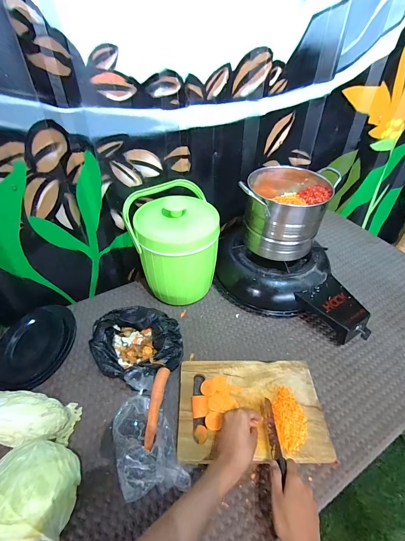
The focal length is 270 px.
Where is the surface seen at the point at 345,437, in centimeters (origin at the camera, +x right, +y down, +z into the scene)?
(28.7, 33.6, 54.4)

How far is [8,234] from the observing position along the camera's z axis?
0.630 meters

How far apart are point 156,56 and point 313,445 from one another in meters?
0.905

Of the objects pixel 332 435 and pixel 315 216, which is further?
pixel 315 216

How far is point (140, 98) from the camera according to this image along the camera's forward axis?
622 mm

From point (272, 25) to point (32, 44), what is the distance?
1.924 ft

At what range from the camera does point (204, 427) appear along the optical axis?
53.5 centimetres

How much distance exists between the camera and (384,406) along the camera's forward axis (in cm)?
59.2

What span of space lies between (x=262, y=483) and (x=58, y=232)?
2.316 feet

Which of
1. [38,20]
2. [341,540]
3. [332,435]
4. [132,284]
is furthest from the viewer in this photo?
[341,540]

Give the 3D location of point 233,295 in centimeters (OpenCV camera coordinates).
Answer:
(9.3, 7.4, 82.0)

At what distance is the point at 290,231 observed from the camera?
0.718 m

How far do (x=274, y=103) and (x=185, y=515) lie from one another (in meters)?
0.931

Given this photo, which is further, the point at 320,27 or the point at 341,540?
the point at 341,540

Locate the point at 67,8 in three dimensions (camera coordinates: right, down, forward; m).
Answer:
(-0.242, -0.472, 0.487)

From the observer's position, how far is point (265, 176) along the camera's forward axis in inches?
28.27

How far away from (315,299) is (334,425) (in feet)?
0.945

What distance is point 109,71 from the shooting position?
1.826ft

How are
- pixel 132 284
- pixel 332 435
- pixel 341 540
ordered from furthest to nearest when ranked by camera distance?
pixel 341 540
pixel 132 284
pixel 332 435

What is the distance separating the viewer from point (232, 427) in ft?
1.515

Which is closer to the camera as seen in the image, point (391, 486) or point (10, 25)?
point (10, 25)

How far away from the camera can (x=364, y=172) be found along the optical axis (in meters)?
1.234

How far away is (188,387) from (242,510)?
0.227 meters
